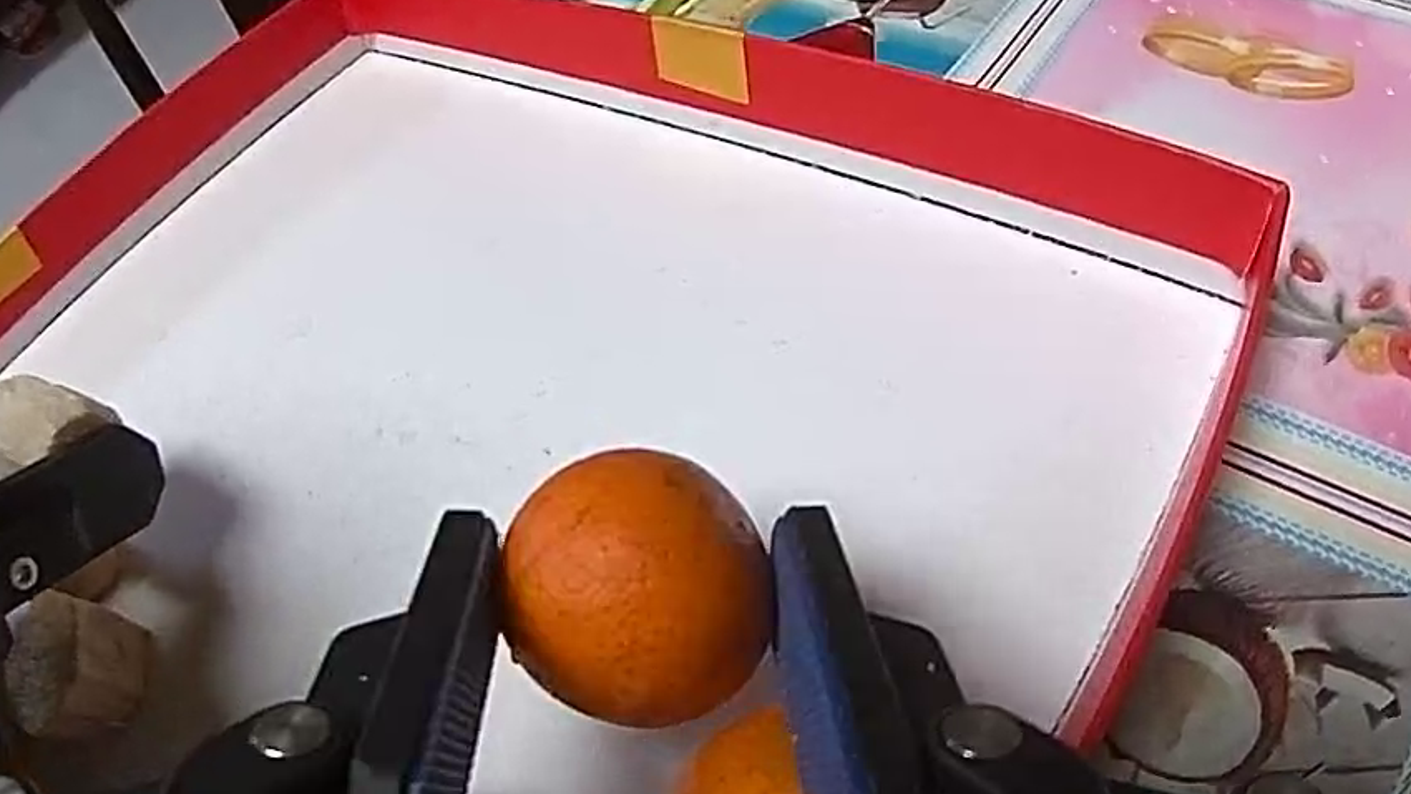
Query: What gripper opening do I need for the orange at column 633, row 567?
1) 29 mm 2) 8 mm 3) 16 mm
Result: 1
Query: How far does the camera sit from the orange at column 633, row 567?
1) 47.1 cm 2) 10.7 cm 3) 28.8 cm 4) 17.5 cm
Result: 2
